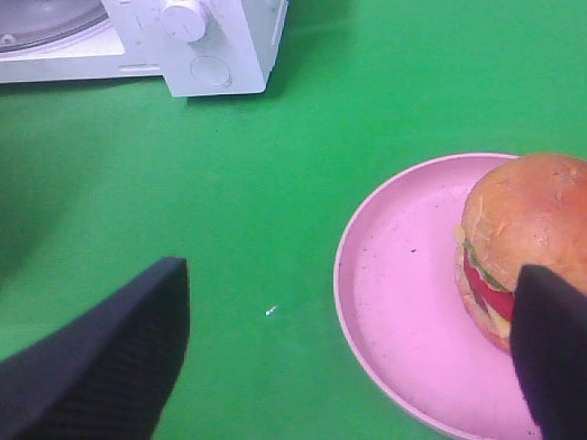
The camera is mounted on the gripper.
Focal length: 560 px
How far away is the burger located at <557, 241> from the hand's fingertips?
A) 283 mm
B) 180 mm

B

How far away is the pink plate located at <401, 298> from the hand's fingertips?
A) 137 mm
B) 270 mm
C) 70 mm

B

